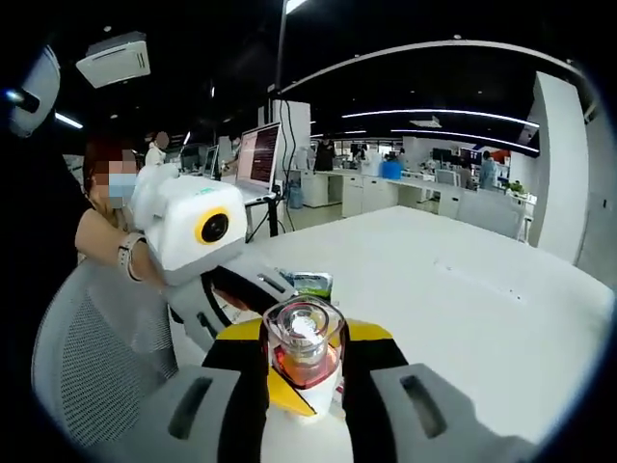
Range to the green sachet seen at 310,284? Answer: 0.405 meters.
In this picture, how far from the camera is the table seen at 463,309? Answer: 0.286 meters.
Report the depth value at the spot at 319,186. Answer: 3.624 meters.
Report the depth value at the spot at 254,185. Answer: 0.701 meters.
